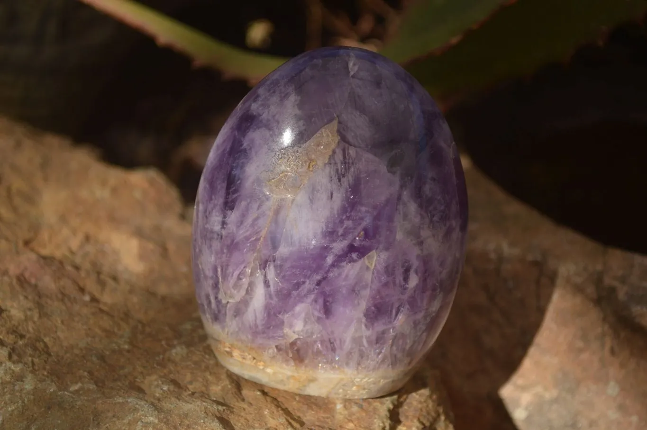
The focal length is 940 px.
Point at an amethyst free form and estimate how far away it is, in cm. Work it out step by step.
Pixel: (330, 228)
Edge pixels: (309, 394), (353, 49)
Apparent size = sqrt((353 - 309)^2 + (394 - 49)^2) = 348 px
Physical size ≈ 8.4 cm
Distance from the camera = focal length * physical size / apparent size = 940 * 8.4 / 348 = 22.7 cm
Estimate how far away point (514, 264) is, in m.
0.308
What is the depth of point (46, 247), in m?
0.280
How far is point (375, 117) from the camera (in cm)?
22.5
